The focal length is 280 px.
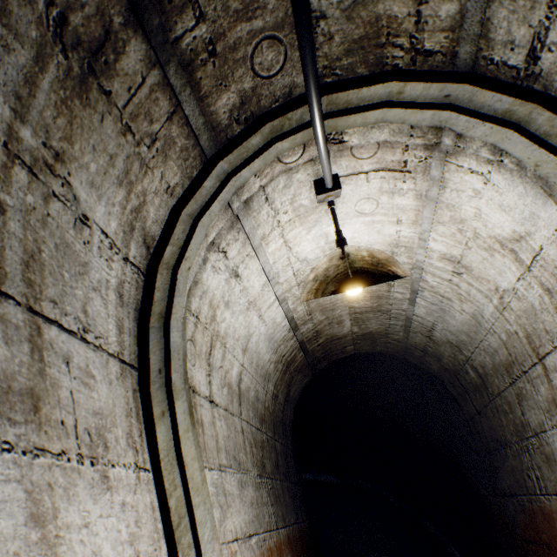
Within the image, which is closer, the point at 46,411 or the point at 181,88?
the point at 46,411

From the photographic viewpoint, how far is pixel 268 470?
6.63ft

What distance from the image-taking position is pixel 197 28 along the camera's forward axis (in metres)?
0.76

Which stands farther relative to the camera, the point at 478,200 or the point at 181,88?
the point at 478,200

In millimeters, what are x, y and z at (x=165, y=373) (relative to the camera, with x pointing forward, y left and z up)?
(1022, 414, -350)

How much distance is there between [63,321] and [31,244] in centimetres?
20

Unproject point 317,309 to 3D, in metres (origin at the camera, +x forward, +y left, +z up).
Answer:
(2.02, -0.28, -0.22)

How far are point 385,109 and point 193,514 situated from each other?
5.12 ft

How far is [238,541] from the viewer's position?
1.36 metres

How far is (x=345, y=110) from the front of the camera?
3.17 feet

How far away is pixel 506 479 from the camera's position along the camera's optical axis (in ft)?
7.02

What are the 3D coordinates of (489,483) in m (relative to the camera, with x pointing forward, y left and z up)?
(2.47, -1.87, -1.82)

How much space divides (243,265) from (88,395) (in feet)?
2.71

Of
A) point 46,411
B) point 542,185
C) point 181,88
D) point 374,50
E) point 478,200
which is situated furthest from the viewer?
point 478,200

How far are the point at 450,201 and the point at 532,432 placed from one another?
1.55 meters

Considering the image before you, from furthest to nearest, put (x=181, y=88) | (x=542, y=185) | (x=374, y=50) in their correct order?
(x=542, y=185)
(x=374, y=50)
(x=181, y=88)

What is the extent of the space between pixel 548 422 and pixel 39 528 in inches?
86.7

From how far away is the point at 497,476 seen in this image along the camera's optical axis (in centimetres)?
229

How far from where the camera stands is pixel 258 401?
201cm

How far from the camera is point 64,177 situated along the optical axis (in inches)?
28.2

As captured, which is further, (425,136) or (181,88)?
(425,136)

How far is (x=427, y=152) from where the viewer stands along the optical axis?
44.2 inches

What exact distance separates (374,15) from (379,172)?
1.79 feet
